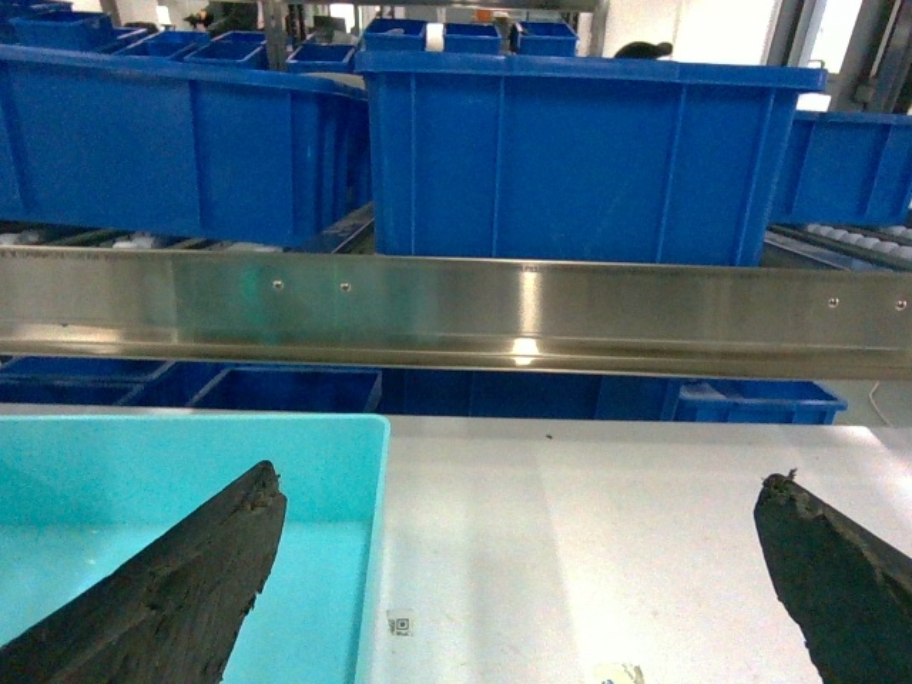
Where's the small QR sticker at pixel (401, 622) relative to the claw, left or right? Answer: left
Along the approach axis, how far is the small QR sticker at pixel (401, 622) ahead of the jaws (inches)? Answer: 6.2 inches
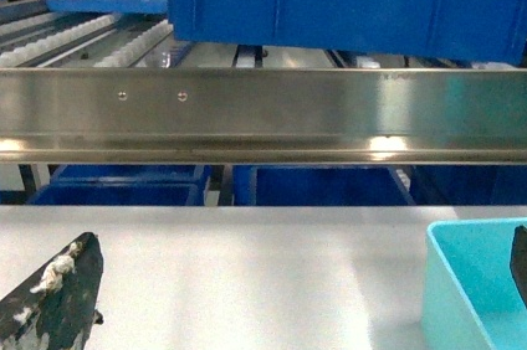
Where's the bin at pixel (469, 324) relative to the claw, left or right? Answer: right
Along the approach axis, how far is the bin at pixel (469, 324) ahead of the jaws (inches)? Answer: 5.3 inches
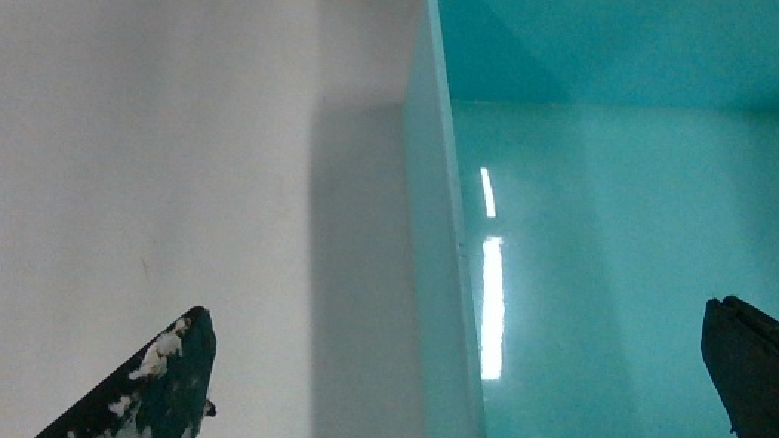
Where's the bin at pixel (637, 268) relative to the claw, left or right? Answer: right
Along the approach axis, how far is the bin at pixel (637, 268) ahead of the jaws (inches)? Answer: 5.8 inches
